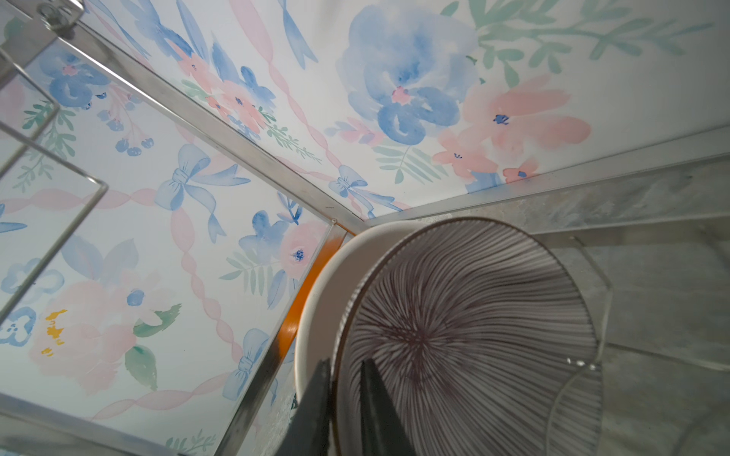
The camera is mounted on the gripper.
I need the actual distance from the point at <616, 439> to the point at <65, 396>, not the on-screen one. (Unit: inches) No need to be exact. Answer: 29
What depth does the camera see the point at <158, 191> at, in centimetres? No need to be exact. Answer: 53
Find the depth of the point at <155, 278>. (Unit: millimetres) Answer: 518
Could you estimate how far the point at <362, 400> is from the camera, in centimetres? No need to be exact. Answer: 8
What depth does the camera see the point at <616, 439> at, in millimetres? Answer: 123
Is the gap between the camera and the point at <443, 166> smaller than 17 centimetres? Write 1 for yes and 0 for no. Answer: 0
